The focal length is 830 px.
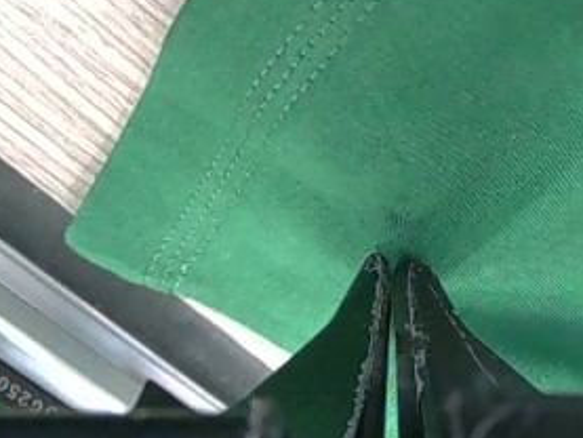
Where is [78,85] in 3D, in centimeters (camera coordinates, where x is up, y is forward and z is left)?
(2.5, 16.1, 3.9)

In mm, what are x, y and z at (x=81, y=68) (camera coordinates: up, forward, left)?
(28, 159, 38)

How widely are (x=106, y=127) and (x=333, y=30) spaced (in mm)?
50

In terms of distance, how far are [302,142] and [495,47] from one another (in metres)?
0.040

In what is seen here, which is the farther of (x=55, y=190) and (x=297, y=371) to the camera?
(x=55, y=190)

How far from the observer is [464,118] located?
0.146 m

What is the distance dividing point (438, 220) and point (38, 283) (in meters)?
0.109

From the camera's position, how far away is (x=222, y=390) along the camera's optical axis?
22.4 cm

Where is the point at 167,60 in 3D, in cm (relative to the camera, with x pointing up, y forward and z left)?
(2.9, 15.2, 2.2)

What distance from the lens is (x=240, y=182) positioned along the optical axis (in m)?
0.162

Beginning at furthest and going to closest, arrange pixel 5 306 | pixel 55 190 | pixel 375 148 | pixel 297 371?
pixel 5 306 > pixel 55 190 > pixel 375 148 > pixel 297 371

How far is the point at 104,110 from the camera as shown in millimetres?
163

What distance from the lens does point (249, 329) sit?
186mm

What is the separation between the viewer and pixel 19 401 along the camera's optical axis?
0.699ft

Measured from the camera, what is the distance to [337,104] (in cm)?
15.0

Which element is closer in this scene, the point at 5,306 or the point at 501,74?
the point at 501,74

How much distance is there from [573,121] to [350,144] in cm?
4.1

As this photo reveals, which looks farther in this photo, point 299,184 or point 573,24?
point 299,184

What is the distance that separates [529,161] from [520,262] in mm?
22

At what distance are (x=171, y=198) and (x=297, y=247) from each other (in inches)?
1.04

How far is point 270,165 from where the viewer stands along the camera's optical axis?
15.9 centimetres

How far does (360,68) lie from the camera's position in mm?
145

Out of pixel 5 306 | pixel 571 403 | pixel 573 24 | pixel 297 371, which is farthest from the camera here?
pixel 5 306
